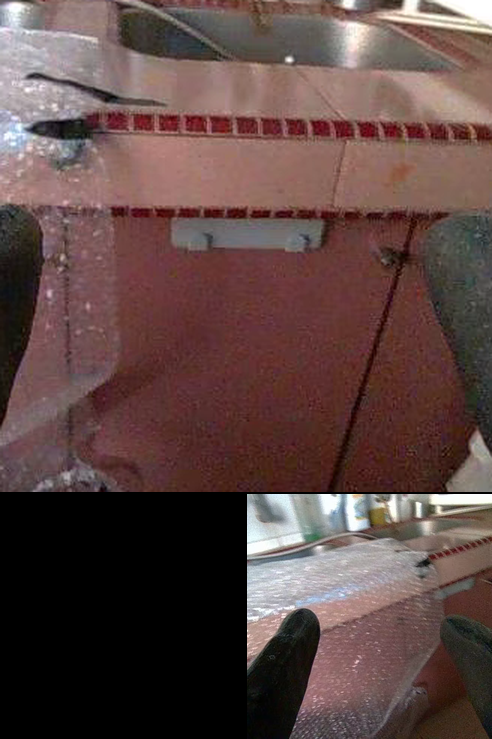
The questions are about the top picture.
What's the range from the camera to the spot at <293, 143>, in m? 0.45
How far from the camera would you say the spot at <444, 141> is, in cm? 47
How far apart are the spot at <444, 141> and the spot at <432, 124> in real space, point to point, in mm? 18
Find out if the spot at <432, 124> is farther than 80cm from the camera No.
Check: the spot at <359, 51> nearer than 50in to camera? Yes.
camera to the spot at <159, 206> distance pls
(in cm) 45
